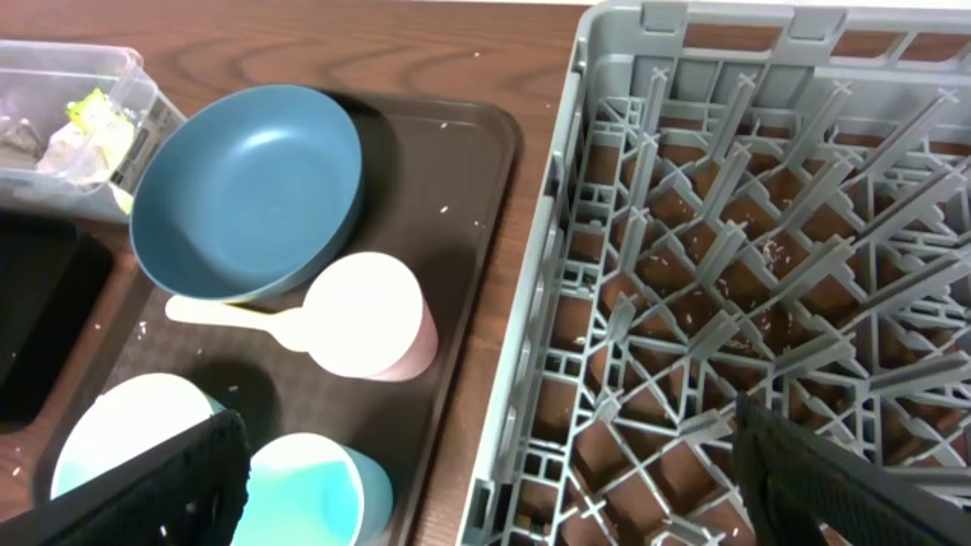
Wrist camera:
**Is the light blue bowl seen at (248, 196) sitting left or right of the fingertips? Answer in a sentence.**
Relative to the gripper, the light blue bowl seen at (248, 196) is on the left.

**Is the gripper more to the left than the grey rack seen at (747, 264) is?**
Yes.

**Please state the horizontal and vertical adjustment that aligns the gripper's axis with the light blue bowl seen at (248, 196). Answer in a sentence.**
To line the gripper up with the light blue bowl seen at (248, 196) in its own frame, it should move 21.5 cm to the left and 5.3 cm down.

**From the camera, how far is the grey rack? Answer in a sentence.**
The range from the camera to the grey rack is 34.5 cm.

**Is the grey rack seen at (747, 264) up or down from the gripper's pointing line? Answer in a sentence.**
In the tool frame, the vertical direction toward the grey rack seen at (747, 264) is down.

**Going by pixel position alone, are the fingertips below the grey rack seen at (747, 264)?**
Yes.

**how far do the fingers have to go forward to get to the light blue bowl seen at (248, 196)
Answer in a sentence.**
The along-axis distance from the fingertips to the light blue bowl seen at (248, 196) works out to 36.1 cm.

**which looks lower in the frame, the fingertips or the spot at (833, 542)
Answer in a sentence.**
The spot at (833, 542) is lower in the frame.

